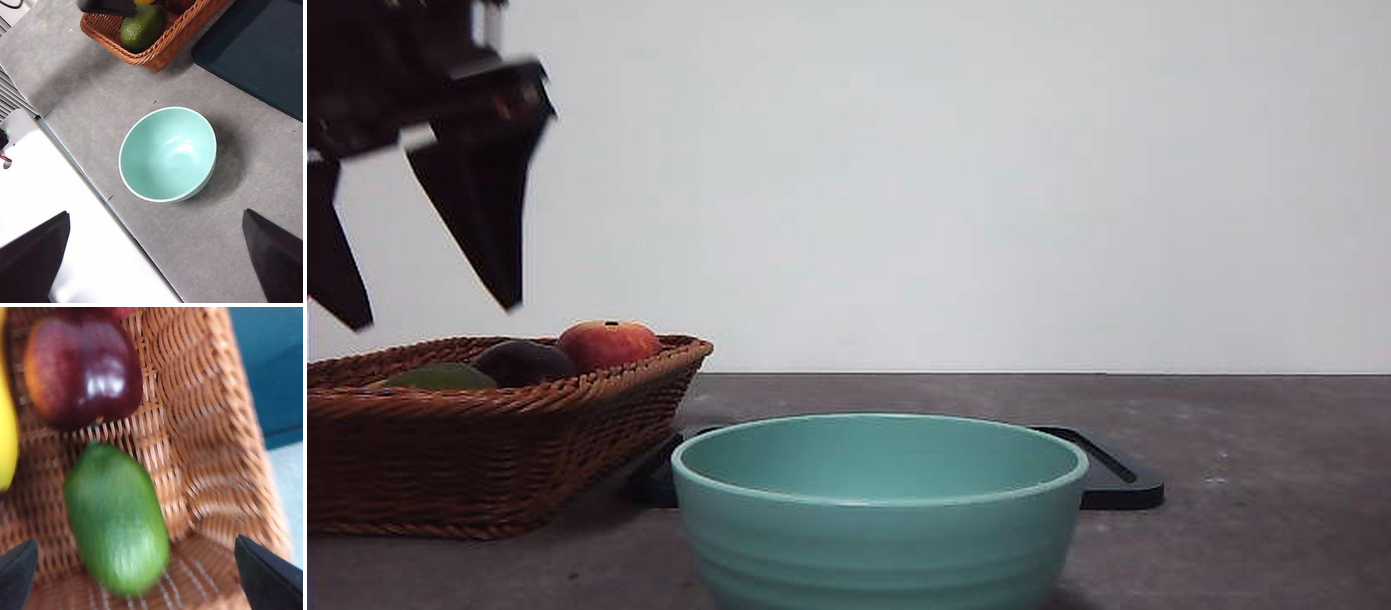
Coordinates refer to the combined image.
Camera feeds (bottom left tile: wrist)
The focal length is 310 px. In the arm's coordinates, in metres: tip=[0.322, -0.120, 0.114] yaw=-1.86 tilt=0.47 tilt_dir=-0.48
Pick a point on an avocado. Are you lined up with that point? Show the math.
Avocado: at (117, 518)
Spot straight below the gripper: (133, 536)
Gap right in the image ≈ -0.008 m
Gap up in the image ≈ 0.009 m
Image right, in the arm's axes = (cos(yaw), sin(yaw)) = (cos(-1.86), sin(-1.86)) = (-0.285, -0.958)
Image up, in the arm's axes = (-sin(yaw), cos(yaw)) = (0.958, -0.285)
Move = gap right × image right + gap up × image up = -0.008 × (-0.285, -0.958) + 0.009 × (0.958, -0.285) = (0.011, 0.005) m
Goal = tip + move = (0.322, -0.120) + (0.011, 0.005) = (0.333, -0.115) m
Length of the move = √(0.011² + 0.005²) = 0.012 m
Lined up (within 0.02 m)? 0.012 < 0.02, so yes
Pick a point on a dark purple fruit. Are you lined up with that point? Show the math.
Dark purple fruit: at (84, 372)
Spot straight below the gripper: (133, 536)
Gap right in the image ≈ -0.025 m
Gap up in the image ≈ 0.082 m
Image right, in the arm's axes = (cos(yaw), sin(yaw)) = (cos(-1.86), sin(-1.86)) = (-0.285, -0.958)
Image up, in the arm's axes = (-sin(yaw), cos(yaw)) = (0.958, -0.285)
Move = gap right × image right + gap up × image up = -0.025 × (-0.285, -0.958) + 0.082 × (0.958, -0.285) = (0.086, 0.001) m
Goal = tip + move = (0.322, -0.120) + (0.086, 0.001) = (0.408, -0.119) m
Length of the move = √(0.086² + 0.001²) = 0.086 m
Lined up (within 0.02 m)? 0.086 ≥ 0.02, so no
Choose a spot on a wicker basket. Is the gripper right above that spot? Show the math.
Wicker basket: at (200, 430)
Spot straight below the gripper: (133, 536)
Gap right in the image ≈ 0.044 m
Gap up in the image ≈ 0.061 m
Image right, in the arm's axes = (cos(yaw), sin(yaw)) = (cos(-1.86), sin(-1.86)) = (-0.285, -0.958)
Image up, in the arm's axes = (-sin(yaw), cos(yaw)) = (0.958, -0.285)
Move = gap right × image right + gap up × image up = 0.044 × (-0.285, -0.958) + 0.061 × (0.958, -0.285) = (0.046, -0.060) m
Goal = tip + move = (0.322, -0.120) + (0.046, -0.060) = (0.368, -0.180) m
Length of the move = √(0.046² + (-0.060)²) = 0.076 m
Lined up (within 0.02 m)? 0.076 ≥ 0.02, so no
